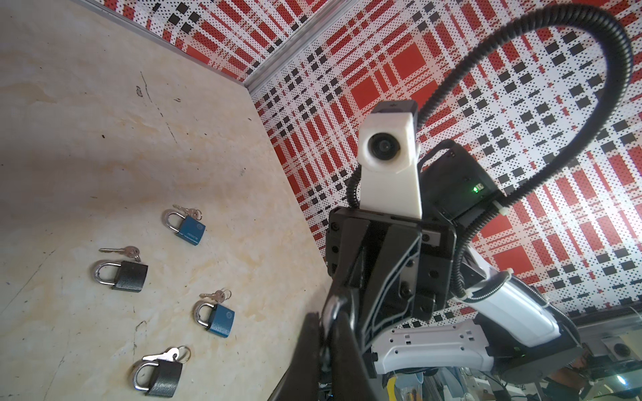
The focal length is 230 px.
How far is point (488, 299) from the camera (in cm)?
28.3
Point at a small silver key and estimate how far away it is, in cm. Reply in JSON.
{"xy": [130, 251], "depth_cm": 30.0}
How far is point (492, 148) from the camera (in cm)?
59.5
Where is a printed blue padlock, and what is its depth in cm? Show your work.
Location: (219, 322)
Edges: (194, 310), (232, 324)
Size in pixels = √((232 - 194)² + (324 - 310)²) = 40 px
Actual size ≈ 6.0 cm
Distance from the camera = focal length · actual size / size in pixels = 230 · 6.0 / 40 = 34.5 cm
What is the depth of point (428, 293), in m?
0.172
